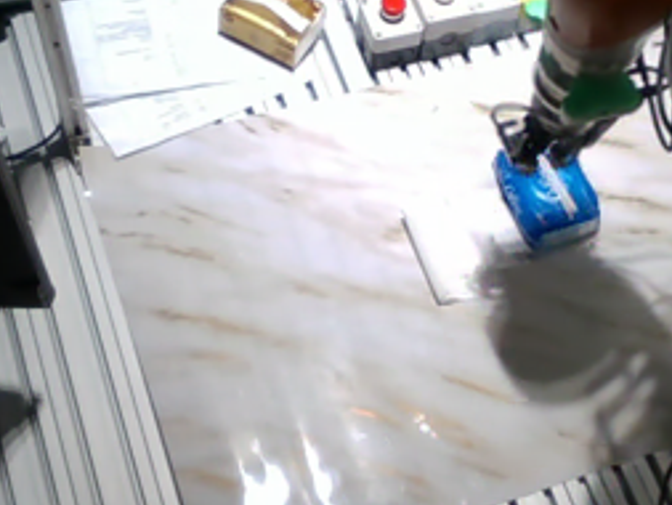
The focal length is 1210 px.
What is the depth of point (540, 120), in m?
1.294
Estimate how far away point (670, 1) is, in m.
1.053
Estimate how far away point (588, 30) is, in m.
1.092
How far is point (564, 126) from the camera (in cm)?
127.6
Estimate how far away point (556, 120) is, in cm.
127.3
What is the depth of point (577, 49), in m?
1.136
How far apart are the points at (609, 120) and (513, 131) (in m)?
0.112
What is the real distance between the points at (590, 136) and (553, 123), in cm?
10.8
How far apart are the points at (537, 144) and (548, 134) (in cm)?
2.6
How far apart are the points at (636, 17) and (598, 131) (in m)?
0.305
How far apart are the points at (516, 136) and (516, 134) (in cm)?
0.9
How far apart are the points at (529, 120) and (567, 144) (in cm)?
9.3
